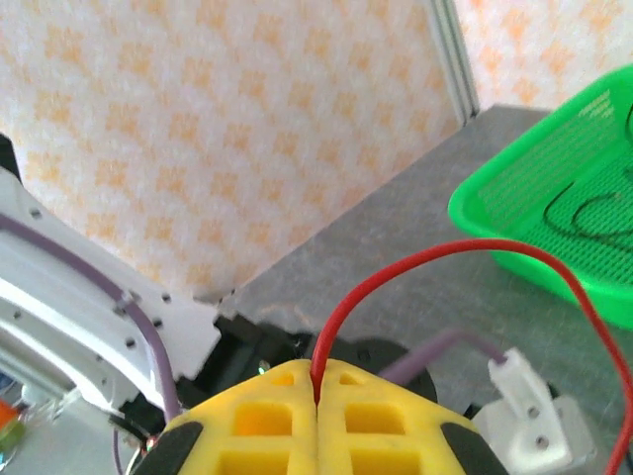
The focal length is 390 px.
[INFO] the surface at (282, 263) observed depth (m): 0.725
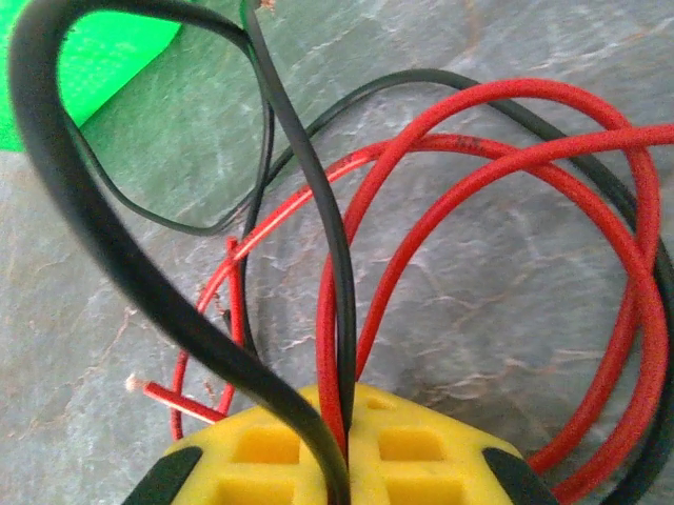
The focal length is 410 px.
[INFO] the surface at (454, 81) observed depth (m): 0.102
